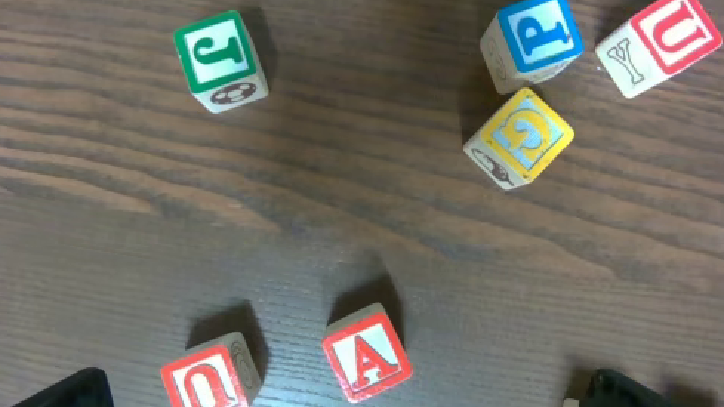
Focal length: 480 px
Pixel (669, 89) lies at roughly 239 mm from the camera.
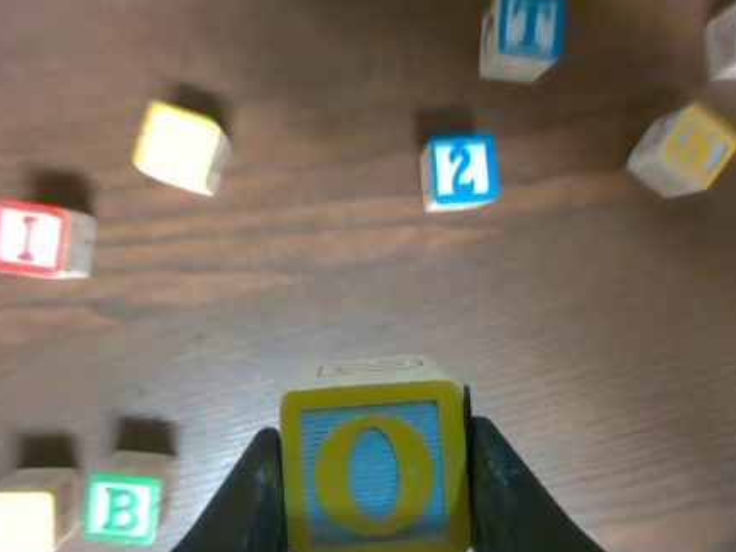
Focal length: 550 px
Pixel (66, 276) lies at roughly 255 mm from the camera.
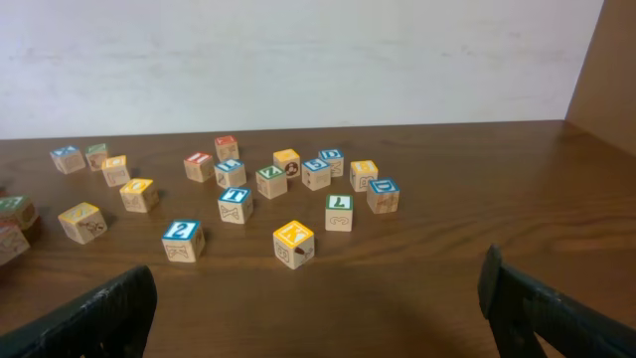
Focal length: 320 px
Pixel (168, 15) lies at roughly 509 mm from the camera.
